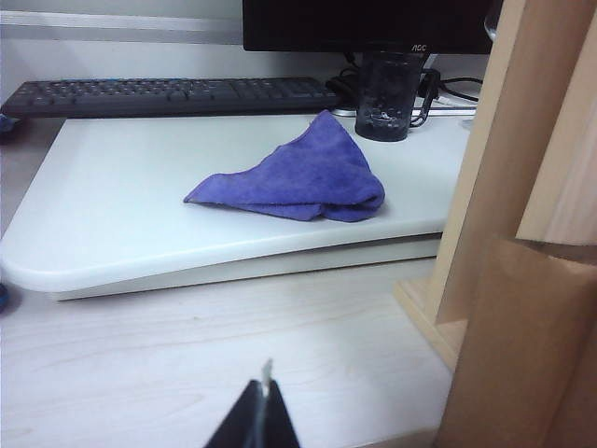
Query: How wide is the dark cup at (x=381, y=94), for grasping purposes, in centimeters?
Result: About 7.1 centimeters, judging by the image.
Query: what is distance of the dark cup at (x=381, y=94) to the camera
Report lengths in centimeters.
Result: The depth is 52.7 centimeters.
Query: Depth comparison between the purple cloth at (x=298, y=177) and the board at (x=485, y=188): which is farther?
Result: Probably the purple cloth.
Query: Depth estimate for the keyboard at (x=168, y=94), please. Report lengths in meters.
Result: The camera is 0.590 meters from the keyboard at (x=168, y=94).
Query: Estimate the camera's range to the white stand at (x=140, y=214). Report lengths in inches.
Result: 14.4 inches or so.
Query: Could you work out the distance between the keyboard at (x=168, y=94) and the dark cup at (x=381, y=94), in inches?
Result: Roughly 11.5 inches.
